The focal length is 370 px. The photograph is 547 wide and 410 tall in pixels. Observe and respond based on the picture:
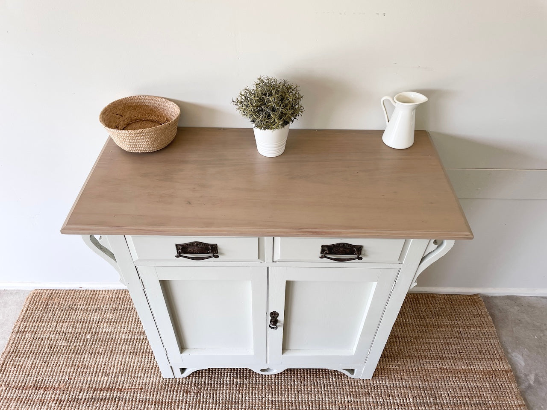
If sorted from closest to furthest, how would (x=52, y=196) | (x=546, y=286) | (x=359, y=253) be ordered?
(x=359, y=253) < (x=52, y=196) < (x=546, y=286)

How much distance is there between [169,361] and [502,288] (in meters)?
1.57

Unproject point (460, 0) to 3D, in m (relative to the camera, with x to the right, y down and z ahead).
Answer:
(0.49, -0.54, 0.96)

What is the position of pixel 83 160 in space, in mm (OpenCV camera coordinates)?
(-678, -159, 1306)

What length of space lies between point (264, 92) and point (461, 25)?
0.57 m

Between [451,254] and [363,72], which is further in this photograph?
[451,254]

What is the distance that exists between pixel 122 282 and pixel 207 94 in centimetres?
63

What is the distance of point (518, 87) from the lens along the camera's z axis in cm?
112

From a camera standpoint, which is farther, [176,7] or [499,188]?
[499,188]

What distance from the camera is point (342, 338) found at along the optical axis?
1302 millimetres

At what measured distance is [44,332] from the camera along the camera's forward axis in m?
1.63

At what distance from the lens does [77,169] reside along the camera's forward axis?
133cm

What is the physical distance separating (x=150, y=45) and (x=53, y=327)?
4.39ft

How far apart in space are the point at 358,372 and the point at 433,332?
0.45 meters

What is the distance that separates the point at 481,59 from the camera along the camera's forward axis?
3.49ft

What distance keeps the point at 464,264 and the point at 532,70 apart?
0.89 metres

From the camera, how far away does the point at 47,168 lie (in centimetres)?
133

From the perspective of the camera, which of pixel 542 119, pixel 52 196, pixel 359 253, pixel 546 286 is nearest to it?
pixel 359 253

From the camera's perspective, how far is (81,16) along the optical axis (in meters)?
1.00

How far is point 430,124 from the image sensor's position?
1.21m

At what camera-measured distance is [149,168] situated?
1046 mm

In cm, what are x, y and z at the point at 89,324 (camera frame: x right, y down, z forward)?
(-84, 54, 166)

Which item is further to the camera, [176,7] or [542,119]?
[542,119]
